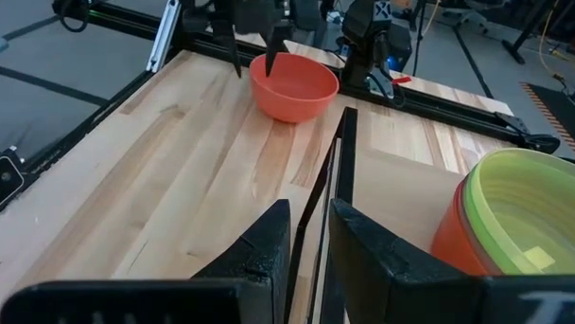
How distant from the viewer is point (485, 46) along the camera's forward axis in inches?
165.07

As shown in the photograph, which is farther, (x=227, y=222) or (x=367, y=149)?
(x=227, y=222)

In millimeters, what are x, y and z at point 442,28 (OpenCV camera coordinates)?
(2212, -1902, 4400)

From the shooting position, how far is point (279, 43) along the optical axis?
437mm

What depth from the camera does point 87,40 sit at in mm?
2270

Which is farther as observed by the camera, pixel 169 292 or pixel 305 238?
pixel 305 238

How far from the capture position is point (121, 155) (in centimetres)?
40.8

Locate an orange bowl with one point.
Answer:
(452, 243)

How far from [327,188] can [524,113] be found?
3.533 m

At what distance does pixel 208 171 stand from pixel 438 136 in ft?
1.469

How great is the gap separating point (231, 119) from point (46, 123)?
5.270 ft

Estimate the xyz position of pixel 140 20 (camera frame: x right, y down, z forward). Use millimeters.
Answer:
(-317, -305, 661)

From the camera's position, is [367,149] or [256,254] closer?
[256,254]

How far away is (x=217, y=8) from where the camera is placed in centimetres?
40.0

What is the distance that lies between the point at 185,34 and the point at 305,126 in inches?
12.62

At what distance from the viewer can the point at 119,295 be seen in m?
0.034

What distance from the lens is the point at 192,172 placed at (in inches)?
16.25

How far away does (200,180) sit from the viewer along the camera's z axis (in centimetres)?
40.6
